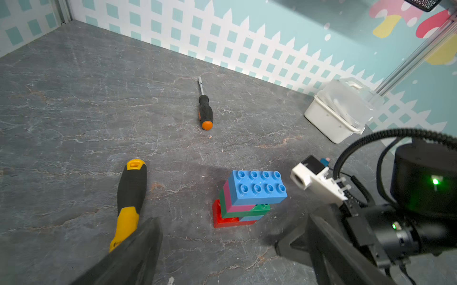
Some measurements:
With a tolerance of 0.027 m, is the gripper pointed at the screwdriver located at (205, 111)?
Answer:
no
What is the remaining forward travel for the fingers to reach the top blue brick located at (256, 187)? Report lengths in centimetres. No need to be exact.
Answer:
Approx. 8 cm.
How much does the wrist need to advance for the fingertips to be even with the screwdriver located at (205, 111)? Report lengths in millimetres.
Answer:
265 mm forward.
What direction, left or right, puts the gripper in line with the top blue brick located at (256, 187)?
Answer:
From what I can see, right.
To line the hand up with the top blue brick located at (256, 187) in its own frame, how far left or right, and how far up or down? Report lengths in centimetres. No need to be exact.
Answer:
The gripper should go 3 cm right and 4 cm down.
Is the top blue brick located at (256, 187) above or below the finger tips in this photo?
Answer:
In the photo, the top blue brick located at (256, 187) is above the finger tips.
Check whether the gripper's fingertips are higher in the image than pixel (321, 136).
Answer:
No.
